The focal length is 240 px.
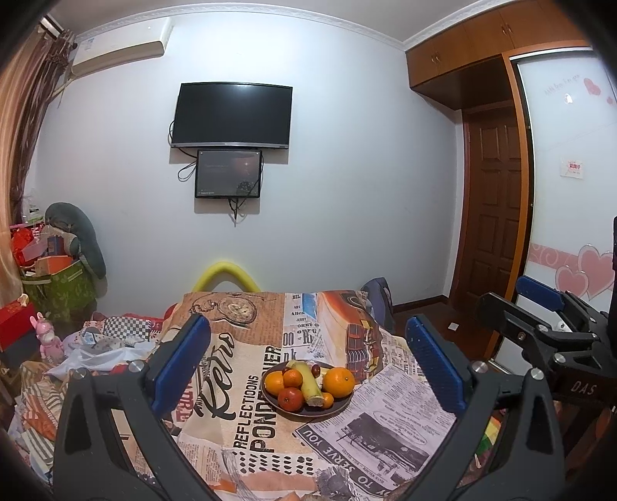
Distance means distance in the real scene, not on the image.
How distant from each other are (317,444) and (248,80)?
1.776m

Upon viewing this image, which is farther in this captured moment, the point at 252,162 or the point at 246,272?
the point at 246,272

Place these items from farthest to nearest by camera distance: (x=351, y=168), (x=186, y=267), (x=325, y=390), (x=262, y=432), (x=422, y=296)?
(x=422, y=296) → (x=351, y=168) → (x=186, y=267) → (x=325, y=390) → (x=262, y=432)

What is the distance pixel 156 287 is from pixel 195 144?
0.950m

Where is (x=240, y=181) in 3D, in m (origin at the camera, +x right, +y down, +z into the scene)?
(-0.404, -0.393, 1.313)

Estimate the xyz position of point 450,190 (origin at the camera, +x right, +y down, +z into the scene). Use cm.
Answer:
(139.2, -56.3, 198.0)

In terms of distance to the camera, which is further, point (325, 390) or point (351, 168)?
point (351, 168)

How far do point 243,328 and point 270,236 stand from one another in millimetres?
924

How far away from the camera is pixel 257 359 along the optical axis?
546 millimetres

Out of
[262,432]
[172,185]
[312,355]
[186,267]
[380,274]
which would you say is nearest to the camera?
[262,432]

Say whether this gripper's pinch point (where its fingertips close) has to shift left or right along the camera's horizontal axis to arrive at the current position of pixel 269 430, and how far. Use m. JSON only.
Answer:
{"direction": "left", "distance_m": 0.071}

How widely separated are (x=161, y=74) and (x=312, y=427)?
193.0 cm

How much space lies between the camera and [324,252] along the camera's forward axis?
1.669 meters

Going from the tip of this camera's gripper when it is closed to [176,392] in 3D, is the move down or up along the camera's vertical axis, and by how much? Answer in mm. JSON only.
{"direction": "down", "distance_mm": 22}

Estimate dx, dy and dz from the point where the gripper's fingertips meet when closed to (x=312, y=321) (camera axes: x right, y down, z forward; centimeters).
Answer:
(1.1, 19.5, 59.3)

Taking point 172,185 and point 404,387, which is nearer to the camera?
point 404,387

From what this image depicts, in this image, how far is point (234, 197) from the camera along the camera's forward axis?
1.328 metres

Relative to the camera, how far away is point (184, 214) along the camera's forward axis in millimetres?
1315

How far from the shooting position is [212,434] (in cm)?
29.3

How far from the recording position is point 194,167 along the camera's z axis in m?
1.276

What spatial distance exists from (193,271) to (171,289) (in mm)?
209

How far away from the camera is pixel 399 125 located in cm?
165.4

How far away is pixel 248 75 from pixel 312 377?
167.9 centimetres

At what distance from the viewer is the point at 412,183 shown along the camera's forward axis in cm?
180.2

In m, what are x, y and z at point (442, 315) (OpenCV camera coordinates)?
(1.276, 0.646, 1.947)

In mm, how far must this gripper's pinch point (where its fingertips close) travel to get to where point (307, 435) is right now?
358

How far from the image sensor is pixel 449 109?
5.925ft
